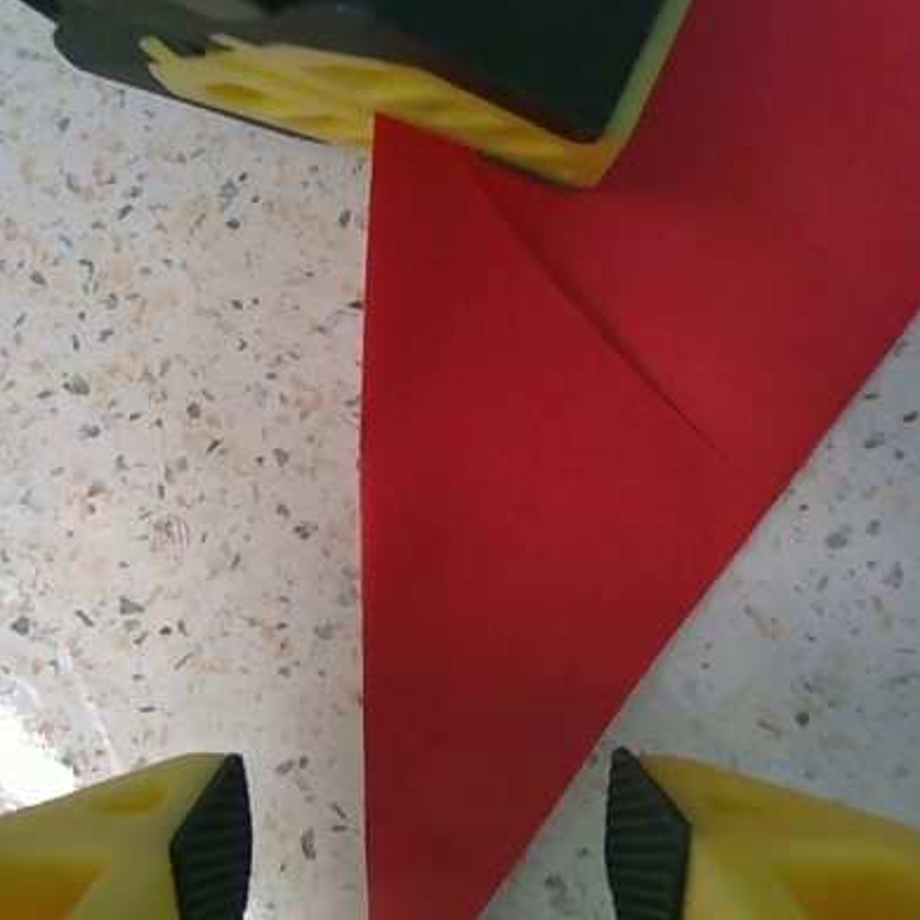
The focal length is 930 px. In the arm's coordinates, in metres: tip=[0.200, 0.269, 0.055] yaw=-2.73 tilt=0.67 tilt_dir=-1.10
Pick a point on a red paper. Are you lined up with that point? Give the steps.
Red paper: pixel (602, 355)
Going straight down, the gripper lands at: (444, 754)
Offset right in the image ≈ 0.025 m
Offset up in the image ≈ 0.061 m
Image right, in the arm's axes = (cos(yaw), sin(yaw)) = (cos(-2.73), sin(-2.73)) = (-0.916, -0.400)
Image up, in the arm's axes = (-sin(yaw), cos(yaw)) = (0.400, -0.916)
Move = offset right * image right + offset up * image up = 0.025 * (-0.916, -0.400) + 0.061 * (0.400, -0.916) = (0.001, -0.066) m
Goal = tip + move = (0.200, 0.269) + (0.001, -0.066) = (0.201, 0.203) m
Distance to move = sqrt(0.001^2 + (-0.066)^2) = 0.066 m
Lined up (within 0.02 m)? 0.066 >= 0.02, so no
